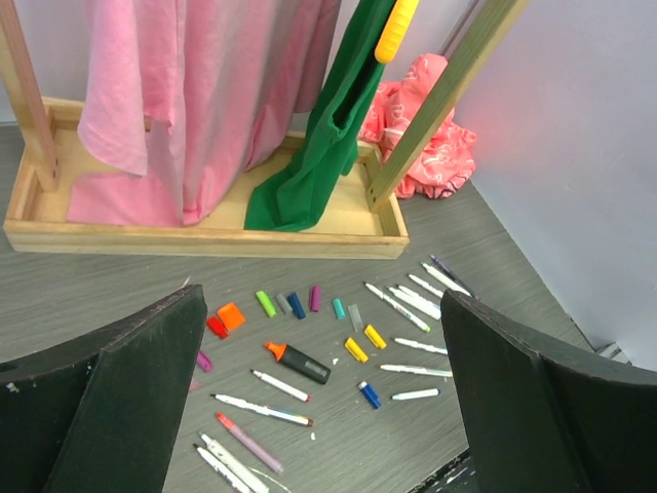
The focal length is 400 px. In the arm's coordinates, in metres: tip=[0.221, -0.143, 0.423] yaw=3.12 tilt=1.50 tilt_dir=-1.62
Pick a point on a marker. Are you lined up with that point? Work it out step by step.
Marker: at (268, 379)
Going straight down, the gripper lands at: (208, 450)
Gap right in the image ≈ 0.062 m
Gap up in the image ≈ 0.089 m
Image right, in the arm's axes = (cos(yaw), sin(yaw)) = (cos(3.12), sin(3.12)) = (-1.000, 0.022)
Image up, in the arm's axes = (-sin(yaw), cos(yaw)) = (-0.022, -1.000)
Move = gap right * image right + gap up * image up = 0.062 * (-1.000, 0.022) + 0.089 * (-0.022, -1.000) = (-0.064, -0.088) m
Target = tip + move = (0.221, -0.143) + (-0.064, -0.088) = (0.157, -0.231) m
Distance to move = sqrt((-0.064)^2 + (-0.088)^2) = 0.109 m
Lined up (within 0.02 m)? 0.109 >= 0.02, so no
